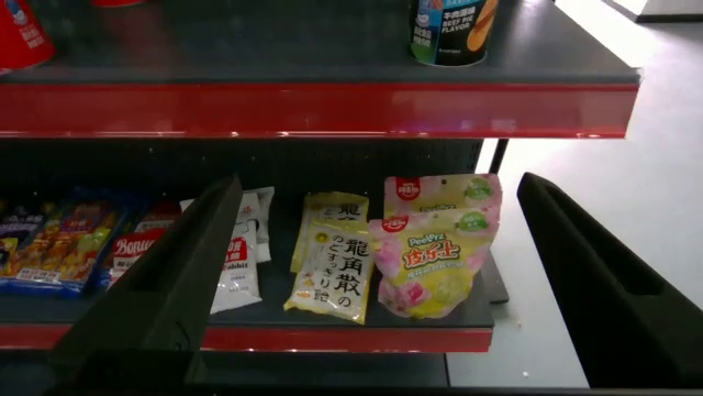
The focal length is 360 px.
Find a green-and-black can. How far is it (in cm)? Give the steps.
Pixel: (454, 28)
Edges: (410, 33), (489, 33)
Size in pixels = 489 - 410 = 79 px
Physical size ≈ 5.7 cm
Distance = focal length · physical size / size in pixels = 360 · 5.7 / 79 = 26.0 cm
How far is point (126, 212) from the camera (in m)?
0.708
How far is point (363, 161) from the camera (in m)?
0.711
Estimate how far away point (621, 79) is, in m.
0.258
